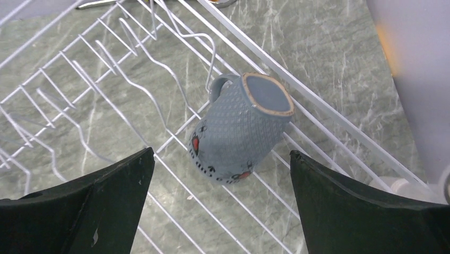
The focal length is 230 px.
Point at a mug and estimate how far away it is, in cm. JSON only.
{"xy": [236, 134], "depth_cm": 16.7}
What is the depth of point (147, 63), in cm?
28.8
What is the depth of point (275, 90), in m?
0.175
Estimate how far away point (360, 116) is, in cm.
26.9
